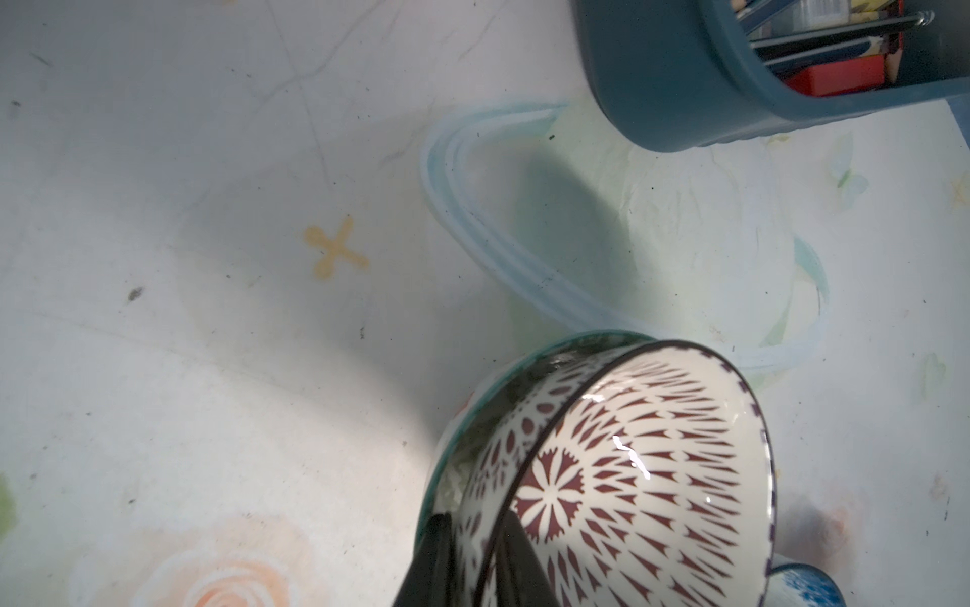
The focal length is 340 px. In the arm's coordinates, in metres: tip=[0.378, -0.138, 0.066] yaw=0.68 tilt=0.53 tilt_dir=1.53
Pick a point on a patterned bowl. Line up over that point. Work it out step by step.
Patterned bowl: pixel (624, 460)
Where the gripper would land: (428, 437)
Gap right in the image ≈ 0.071 m
Gap up in the image ≈ -0.005 m
Image right, in the arm's axes = (cos(yaw), sin(yaw)) = (cos(0.68), sin(0.68)) = (0.778, 0.629)
Image up, in the arm's axes = (-sin(yaw), cos(yaw)) = (-0.629, 0.778)
Move = gap right × image right + gap up × image up = 0.071 × (0.778, 0.629) + (-0.005) × (-0.629, 0.778) = (0.058, 0.041) m
New position = tip + move = (0.378, -0.138) + (0.058, 0.041) = (0.436, -0.097) m
Distance to move = √(0.058² + 0.041²) = 0.071 m
Already lined up (within 0.02 m)? 0.071 ≥ 0.02, so no
